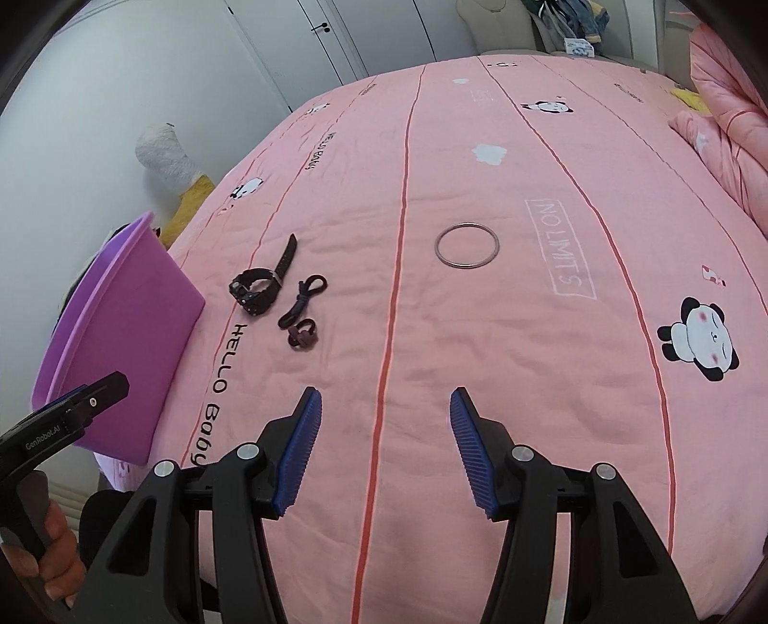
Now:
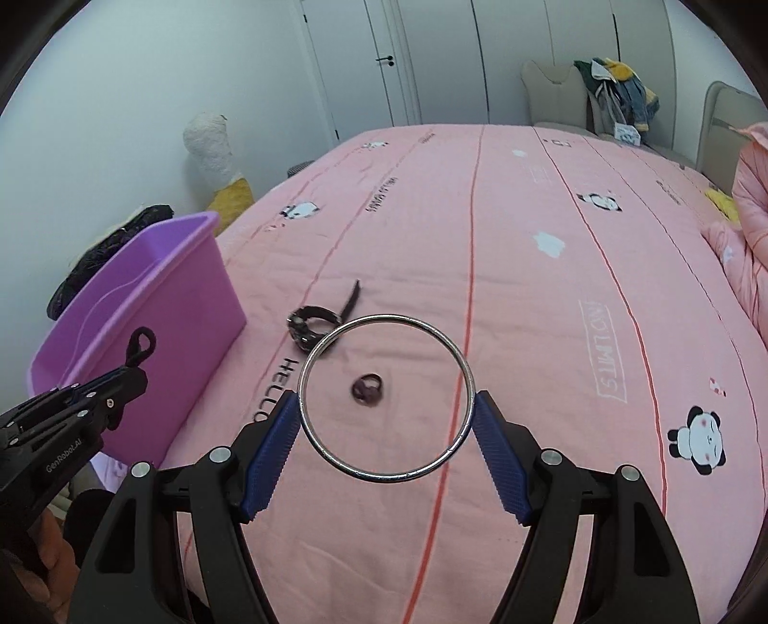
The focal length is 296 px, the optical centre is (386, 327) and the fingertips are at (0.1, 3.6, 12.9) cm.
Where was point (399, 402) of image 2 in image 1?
[333, 340]
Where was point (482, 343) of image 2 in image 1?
[418, 261]
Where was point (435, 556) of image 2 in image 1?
[379, 500]
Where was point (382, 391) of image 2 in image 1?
[316, 333]
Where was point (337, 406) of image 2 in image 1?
[278, 357]
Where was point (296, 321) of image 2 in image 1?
[234, 286]
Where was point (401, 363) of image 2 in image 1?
[336, 301]
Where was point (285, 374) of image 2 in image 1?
[236, 339]
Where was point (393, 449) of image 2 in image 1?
[329, 387]
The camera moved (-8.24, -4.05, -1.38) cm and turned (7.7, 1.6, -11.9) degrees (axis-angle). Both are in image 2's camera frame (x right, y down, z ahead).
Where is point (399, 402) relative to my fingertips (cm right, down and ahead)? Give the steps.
Same point in image 1: (333, 340)
Lens distortion: small
Corrected for the turn = (333, 340) rotated by (-7.7, -1.6, 11.9) degrees = (318, 368)
Parallax in x = 318 - 399 = -81 px
Pixels from centre = 318 - 386 = -68 px
Depth = (focal length · move right - pixels from centre · move ahead) / parallax = (296 · (-8.24) - (-68) · (-1.38)) / (-81) = (-2439.04 - 93.84) / (-81) = -2532.88 / (-81) = 31.3 cm
Right of the camera ≈ 1.5 cm
Down from the camera ≈ 8.1 cm
From the fingertips = (right, down, depth) - fingertips = (1.5, 8.1, 31.3) - (0.1, 3.6, 12.9) = (1.4, 4.5, 18.4) cm
Between the fingers? no
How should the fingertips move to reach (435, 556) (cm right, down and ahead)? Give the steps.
Same point in image 1: (379, 500)
Lens distortion: too large to triangulate
Depth ≈ 19.5 cm
Right of the camera ≈ 4.2 cm
Down from the camera ≈ 19.6 cm
From the fingertips = (right, down, depth) - fingertips = (4.2, 19.6, 19.5) - (0.1, 3.6, 12.9) = (4.1, 16.0, 6.6) cm
Between the fingers? no
